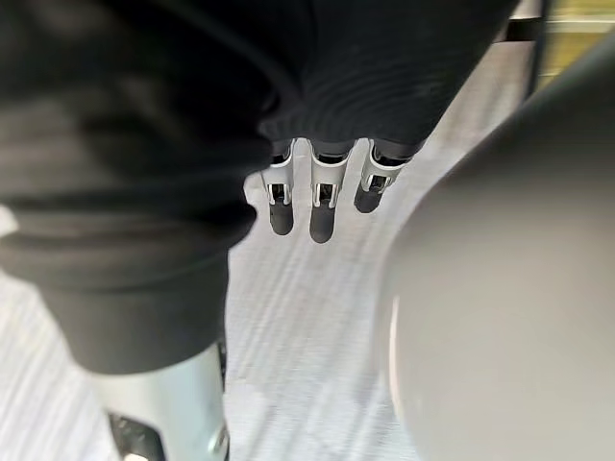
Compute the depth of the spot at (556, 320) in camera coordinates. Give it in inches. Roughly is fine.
5
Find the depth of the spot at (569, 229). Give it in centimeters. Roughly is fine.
13
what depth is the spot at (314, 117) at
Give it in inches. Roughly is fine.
3
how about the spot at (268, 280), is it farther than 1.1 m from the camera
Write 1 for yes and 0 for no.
0
